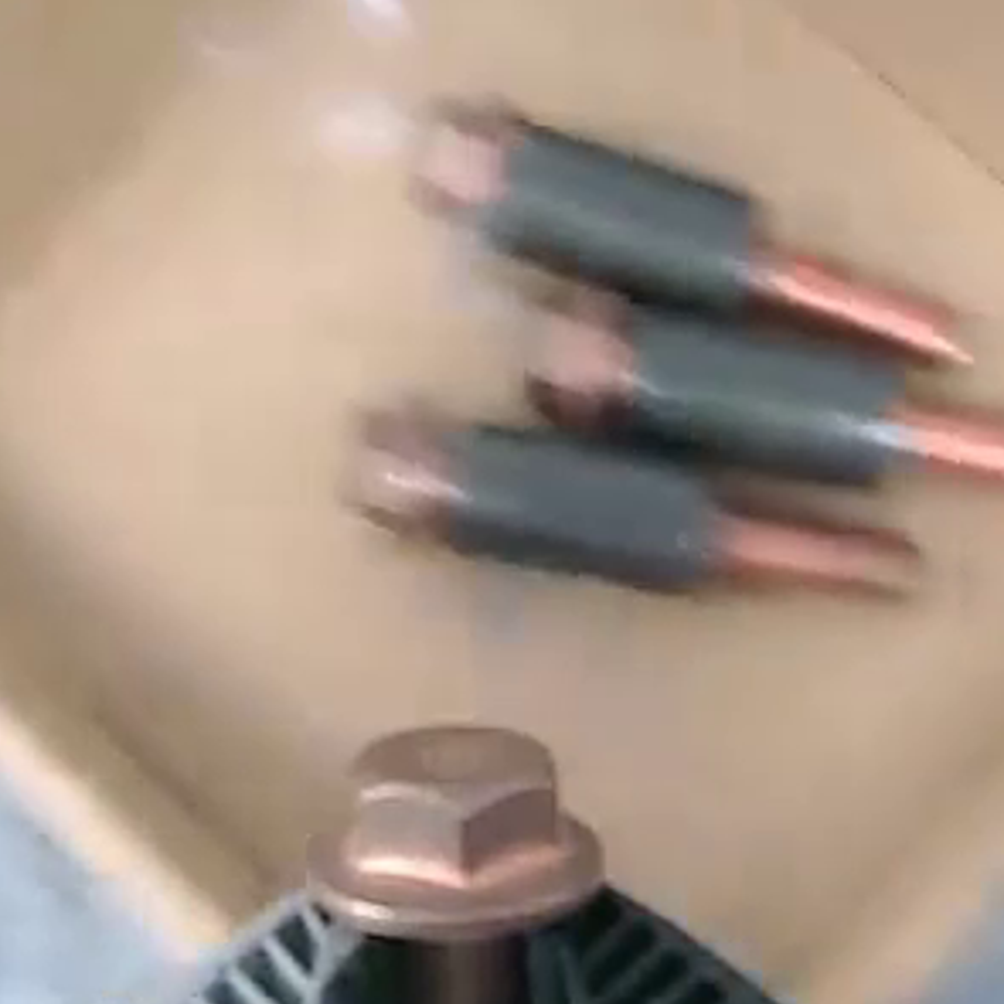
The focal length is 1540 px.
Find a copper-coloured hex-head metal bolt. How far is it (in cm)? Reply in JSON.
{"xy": [597, 212], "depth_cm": 18.7}
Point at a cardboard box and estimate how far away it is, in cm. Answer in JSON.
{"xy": [28, 369], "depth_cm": 20.4}
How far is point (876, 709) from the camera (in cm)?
20.0
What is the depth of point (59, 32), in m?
0.191
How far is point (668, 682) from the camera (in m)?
0.200
